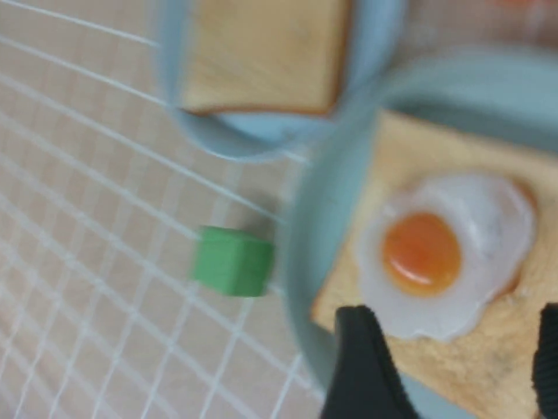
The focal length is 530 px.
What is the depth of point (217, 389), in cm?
34.9
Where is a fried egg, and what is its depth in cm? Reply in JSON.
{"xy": [446, 239], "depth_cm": 23.9}
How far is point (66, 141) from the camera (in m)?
0.479
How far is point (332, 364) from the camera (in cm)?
28.6
